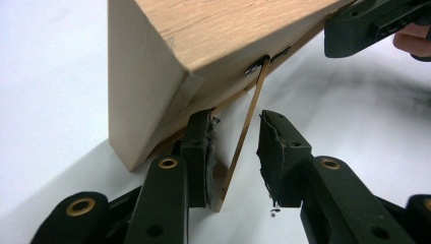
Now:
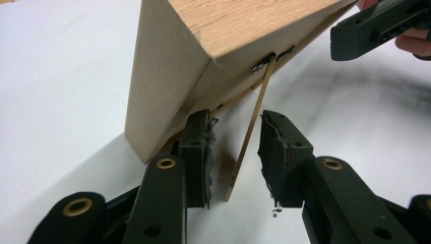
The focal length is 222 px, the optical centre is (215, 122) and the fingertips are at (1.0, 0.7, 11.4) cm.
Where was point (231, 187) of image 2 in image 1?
[222, 199]
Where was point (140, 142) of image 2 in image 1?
[125, 150]
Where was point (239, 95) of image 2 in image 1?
[232, 97]
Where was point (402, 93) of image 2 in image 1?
[398, 95]
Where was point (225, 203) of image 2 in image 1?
[216, 213]
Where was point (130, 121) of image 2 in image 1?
[112, 128]
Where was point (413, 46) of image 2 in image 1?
[411, 45]
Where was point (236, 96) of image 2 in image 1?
[228, 97]
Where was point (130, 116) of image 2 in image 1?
[112, 124]
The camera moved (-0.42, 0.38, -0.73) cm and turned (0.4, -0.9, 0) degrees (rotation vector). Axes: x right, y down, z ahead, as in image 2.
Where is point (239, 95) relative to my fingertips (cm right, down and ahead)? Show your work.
In image 1: (232, 97)
Lens distortion: small
With the camera's turn undone = (232, 97) rotated by (-0.4, 0.9, 0) degrees = (235, 99)
Parallax in x = 235 − 239 = -4 px, too small to triangulate
Depth ≈ 18.8 cm
Right of the camera = (x − centre x) × depth ÷ focal length = (239 − 215) × 18.8 ÷ 222 = 2.0 cm
Down from the camera = (y − centre y) × depth ÷ focal length = (95 − 122) × 18.8 ÷ 222 = -2.3 cm
From the fingertips = (right, down, depth) − fingertips = (2.0, -2.3, 18.8) − (1.0, 0.7, 11.4) = (1.0, -3.0, 7.4) cm
Would closing now pinch that exact spot? no
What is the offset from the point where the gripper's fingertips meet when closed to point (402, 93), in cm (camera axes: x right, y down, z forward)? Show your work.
In image 1: (398, 95)
Lens distortion: small
With the camera's turn undone = (398, 95) rotated by (-0.4, 0.9, 0) degrees = (404, 96)
Parallax in y = 96 − 93 = 3 px, too small to triangulate
Depth ≈ 24.2 cm
Right of the camera ≈ 20.6 cm
Down from the camera ≈ -3.2 cm
From the fingertips = (right, down, depth) − fingertips = (20.6, -3.2, 24.2) − (1.0, 0.7, 11.4) = (19.6, -3.9, 12.8) cm
Would closing now pinch that exact spot? no
